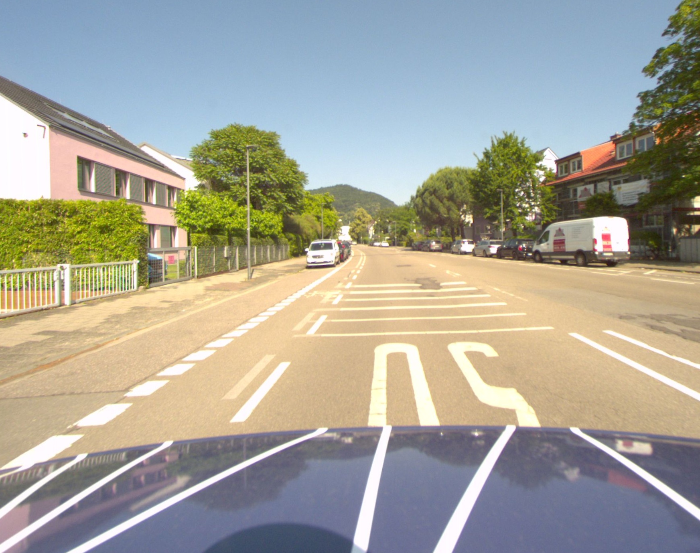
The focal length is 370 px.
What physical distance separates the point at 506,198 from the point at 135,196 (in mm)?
28928

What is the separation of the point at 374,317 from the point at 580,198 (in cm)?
3115

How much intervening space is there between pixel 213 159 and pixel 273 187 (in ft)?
16.6

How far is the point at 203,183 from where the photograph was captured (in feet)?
105

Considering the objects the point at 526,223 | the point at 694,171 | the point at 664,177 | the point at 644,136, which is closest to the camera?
the point at 694,171

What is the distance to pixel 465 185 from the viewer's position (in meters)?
43.3

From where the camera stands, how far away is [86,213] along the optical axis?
41.0ft

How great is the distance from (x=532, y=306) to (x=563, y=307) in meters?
0.67

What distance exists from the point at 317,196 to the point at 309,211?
2593 millimetres

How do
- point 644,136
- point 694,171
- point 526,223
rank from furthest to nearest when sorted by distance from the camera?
point 526,223, point 644,136, point 694,171

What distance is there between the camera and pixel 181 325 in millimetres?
8581

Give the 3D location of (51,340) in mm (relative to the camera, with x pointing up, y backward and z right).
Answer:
(-1126, -7482, -5401)

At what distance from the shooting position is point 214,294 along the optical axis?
42.8 feet

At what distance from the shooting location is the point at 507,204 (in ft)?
110

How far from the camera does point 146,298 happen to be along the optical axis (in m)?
12.0

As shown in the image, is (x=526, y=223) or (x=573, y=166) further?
(x=526, y=223)

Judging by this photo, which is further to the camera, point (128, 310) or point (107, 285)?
point (107, 285)

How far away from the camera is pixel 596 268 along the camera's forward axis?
16.8 metres

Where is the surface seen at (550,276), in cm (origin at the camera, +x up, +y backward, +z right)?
(0, -1407, 821)

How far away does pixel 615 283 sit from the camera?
1157 centimetres

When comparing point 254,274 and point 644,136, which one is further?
point 644,136

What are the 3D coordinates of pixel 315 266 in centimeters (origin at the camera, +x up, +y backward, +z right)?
(67, -2268, -195)

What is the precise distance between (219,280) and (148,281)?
3.58 metres
